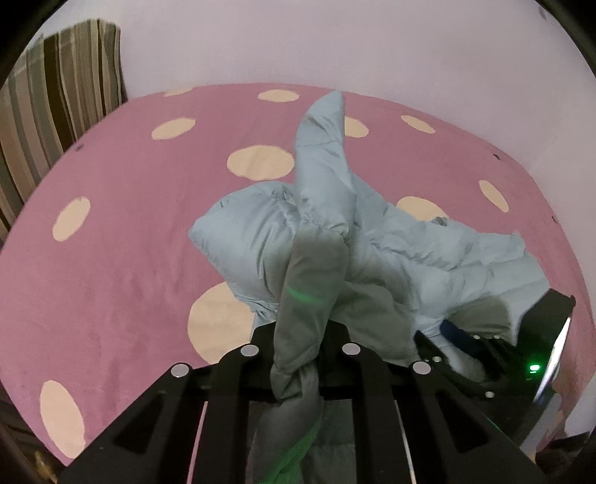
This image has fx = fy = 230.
Could you check which is nearer to the camera, the spot at pixel (227,318) or the spot at pixel (362,139)? Tell me briefly. The spot at pixel (227,318), it seems.
Could you check which is nearer to the camera, the spot at pixel (207,139) or the spot at pixel (452,137)? Tell me briefly. The spot at pixel (207,139), it seems.
Could you check which is nearer to the camera, the spot at pixel (367,160) or the spot at pixel (205,314)? Tell me briefly. The spot at pixel (205,314), it seems.
I need to know if the spot at pixel (353,73) is closer than 30 centimetres to the camera. (yes/no) No.
Estimate the true distance between the spot at pixel (207,139) and the spot at pixel (205,314). [cm] Tell me briefly. Around 32.3 centimetres.
